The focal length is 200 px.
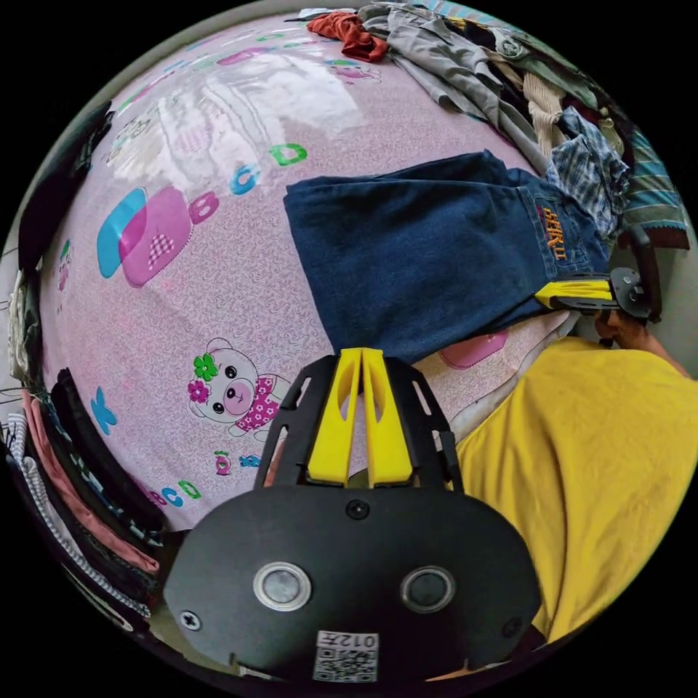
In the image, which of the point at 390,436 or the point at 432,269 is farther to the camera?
the point at 432,269

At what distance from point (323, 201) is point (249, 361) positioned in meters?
0.172

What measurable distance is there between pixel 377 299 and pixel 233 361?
0.162 meters

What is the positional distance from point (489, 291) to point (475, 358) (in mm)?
86

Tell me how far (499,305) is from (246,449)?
35.0cm

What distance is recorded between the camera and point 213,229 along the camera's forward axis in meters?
0.171

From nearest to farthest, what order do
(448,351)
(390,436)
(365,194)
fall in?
(390,436) → (365,194) → (448,351)

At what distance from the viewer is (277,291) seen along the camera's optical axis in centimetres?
19.1

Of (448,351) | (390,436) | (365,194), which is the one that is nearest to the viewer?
(390,436)

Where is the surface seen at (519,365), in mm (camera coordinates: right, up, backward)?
(261, -16, -254)

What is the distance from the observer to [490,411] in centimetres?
25.2

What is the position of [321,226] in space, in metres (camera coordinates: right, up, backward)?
(-0.026, 0.110, -0.155)

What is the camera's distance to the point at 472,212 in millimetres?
183

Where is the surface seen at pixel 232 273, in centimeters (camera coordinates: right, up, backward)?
(-12.4, 8.5, -18.4)

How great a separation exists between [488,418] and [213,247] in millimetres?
403

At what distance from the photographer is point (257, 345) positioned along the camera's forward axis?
0.660 feet

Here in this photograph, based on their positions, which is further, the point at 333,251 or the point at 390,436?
the point at 333,251

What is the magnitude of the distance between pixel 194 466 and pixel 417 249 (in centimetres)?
38.4

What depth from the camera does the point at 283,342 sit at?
0.668 feet

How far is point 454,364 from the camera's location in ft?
0.768

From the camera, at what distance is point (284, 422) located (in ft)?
0.254

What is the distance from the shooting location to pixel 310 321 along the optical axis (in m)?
0.197
